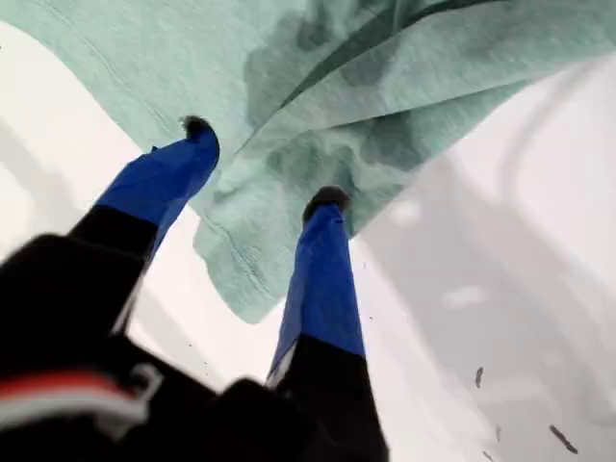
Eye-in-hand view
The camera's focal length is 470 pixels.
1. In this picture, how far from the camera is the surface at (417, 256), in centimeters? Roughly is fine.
17 cm
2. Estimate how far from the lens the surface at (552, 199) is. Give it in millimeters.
141 mm
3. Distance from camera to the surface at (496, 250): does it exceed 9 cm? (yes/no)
Yes
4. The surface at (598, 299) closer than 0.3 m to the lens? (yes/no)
Yes
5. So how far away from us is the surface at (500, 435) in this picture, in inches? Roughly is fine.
8 in
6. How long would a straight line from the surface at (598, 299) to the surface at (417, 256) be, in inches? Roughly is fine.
2 in
